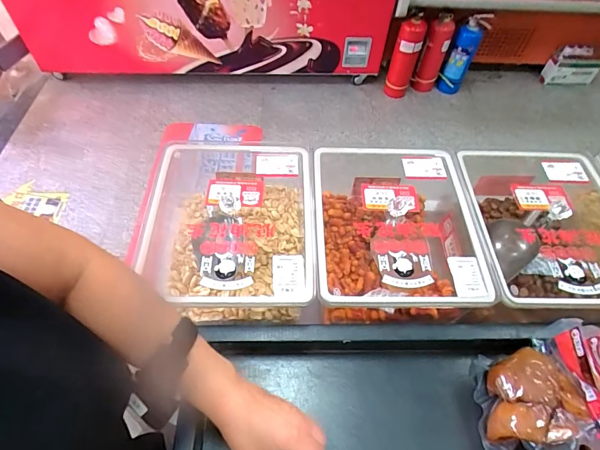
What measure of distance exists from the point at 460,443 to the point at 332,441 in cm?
17.1

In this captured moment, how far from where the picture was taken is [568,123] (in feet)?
5.899

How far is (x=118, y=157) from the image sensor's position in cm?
165.8

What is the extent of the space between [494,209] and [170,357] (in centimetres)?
61.9

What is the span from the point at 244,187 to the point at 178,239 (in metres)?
0.148

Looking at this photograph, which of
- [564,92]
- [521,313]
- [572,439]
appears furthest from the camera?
[564,92]

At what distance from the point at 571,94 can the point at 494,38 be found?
0.518 m

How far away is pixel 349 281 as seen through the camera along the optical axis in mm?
653

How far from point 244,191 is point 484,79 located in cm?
167.8

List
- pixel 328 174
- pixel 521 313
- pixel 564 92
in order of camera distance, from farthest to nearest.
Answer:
pixel 564 92
pixel 328 174
pixel 521 313

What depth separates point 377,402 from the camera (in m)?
0.534

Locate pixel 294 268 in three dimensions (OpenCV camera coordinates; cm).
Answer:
(-0.7, 6.1, 52.2)

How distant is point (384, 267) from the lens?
530 millimetres

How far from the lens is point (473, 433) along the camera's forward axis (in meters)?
0.508

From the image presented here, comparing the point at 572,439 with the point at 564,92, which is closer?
the point at 572,439

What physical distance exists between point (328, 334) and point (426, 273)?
16.1 centimetres

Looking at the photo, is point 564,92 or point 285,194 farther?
point 564,92

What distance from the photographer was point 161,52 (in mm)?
1710

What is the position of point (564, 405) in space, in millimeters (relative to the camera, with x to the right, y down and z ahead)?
(318, 216, 452)

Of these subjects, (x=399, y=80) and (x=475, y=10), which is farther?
(x=399, y=80)

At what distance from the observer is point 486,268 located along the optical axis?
0.526 meters

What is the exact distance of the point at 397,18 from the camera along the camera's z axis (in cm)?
151.4

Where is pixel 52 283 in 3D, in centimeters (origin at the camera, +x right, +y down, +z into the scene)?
(-21.6, 5.1, 32.9)
